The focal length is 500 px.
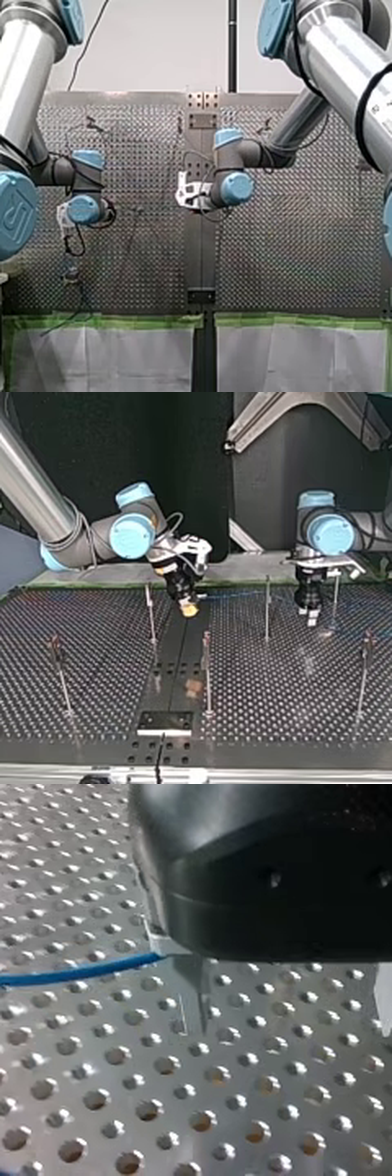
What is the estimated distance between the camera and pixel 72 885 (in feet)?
0.904

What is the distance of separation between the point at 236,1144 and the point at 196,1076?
0.101ft

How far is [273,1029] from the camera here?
207 millimetres

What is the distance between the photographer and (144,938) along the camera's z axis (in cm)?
24.6

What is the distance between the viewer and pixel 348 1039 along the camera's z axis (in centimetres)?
20.4

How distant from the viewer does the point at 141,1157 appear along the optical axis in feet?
0.566

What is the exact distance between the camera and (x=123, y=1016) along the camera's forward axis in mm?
213

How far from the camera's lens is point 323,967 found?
0.760 feet

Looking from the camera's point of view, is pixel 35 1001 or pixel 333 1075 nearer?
pixel 333 1075

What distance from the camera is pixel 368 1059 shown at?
0.197m

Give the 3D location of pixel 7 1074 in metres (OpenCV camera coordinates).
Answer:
(-0.070, 0.035, 0.195)

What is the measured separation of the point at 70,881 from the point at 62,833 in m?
0.047

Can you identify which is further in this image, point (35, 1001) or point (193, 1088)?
point (35, 1001)

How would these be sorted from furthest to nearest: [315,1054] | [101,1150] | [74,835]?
[74,835] → [315,1054] → [101,1150]

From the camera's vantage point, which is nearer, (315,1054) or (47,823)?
(315,1054)

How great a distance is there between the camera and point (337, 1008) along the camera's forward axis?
21.4cm

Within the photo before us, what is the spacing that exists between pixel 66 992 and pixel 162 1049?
0.172ft

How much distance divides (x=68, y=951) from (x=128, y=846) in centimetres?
9.0

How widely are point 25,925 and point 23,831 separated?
0.085m

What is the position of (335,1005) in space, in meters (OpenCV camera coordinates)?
(0.062, 0.011, 0.216)

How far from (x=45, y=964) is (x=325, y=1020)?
0.421 ft

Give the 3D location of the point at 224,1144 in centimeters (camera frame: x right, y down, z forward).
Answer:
(1.0, 5.8, 17.4)

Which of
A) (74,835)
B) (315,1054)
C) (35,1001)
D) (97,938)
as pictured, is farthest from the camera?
(74,835)
